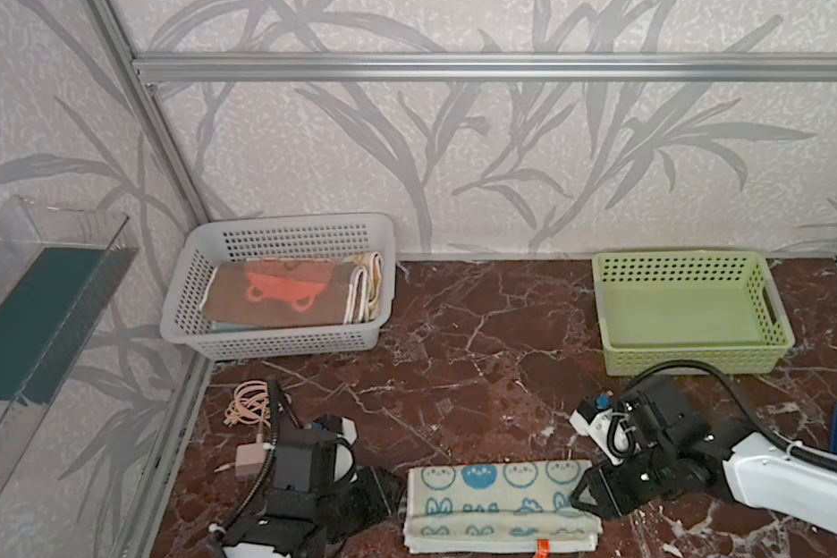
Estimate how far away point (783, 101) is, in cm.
105.2
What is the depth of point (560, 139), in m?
1.104
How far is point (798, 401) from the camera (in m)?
1.056
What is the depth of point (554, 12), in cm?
93.3
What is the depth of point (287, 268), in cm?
113.1
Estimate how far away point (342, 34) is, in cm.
95.6
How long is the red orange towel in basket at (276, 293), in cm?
24.6
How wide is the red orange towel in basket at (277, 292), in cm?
12.7
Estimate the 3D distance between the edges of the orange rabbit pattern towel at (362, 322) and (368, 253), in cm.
12.3
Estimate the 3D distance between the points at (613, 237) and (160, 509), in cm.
88.5
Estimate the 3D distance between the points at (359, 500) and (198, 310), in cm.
52.6
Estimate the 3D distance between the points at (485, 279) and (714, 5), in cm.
58.3
